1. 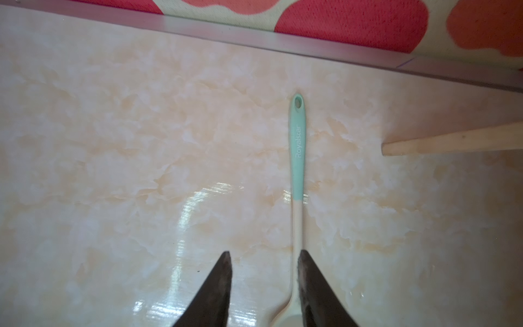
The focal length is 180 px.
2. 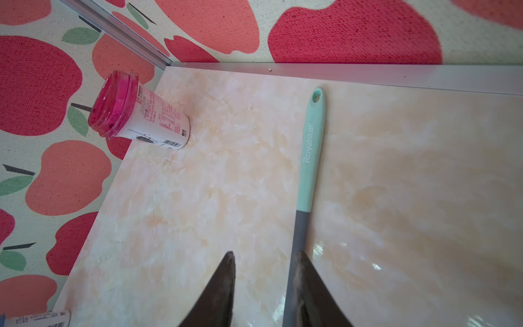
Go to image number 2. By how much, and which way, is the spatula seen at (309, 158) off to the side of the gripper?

4.1cm right

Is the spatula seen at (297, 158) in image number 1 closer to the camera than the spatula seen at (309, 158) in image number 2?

Nope

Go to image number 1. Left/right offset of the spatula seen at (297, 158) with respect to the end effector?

3.9cm right

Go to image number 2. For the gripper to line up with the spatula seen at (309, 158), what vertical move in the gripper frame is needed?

1.5cm up

